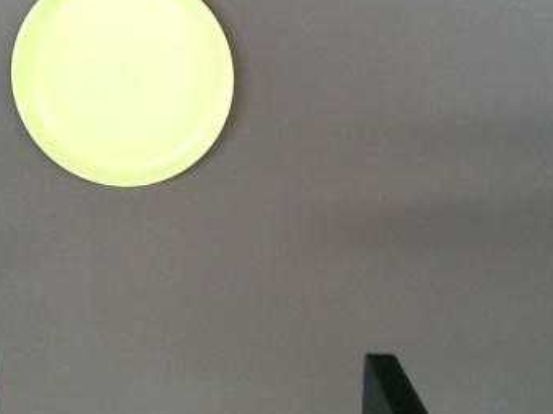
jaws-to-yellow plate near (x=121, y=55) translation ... 75 millimeters to the left, 90 millimeters up, 374 millimeters forward.
